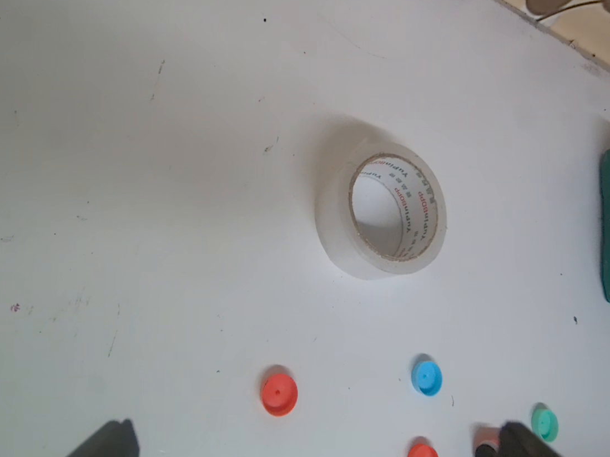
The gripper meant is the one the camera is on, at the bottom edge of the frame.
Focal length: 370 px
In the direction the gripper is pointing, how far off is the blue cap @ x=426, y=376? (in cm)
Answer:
Looks like 16.6 centimetres.
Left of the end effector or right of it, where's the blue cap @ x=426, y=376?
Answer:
Right!
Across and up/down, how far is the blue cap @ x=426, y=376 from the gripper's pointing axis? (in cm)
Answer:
Go 9.3 centimetres to the right and 15.7 centimetres down.
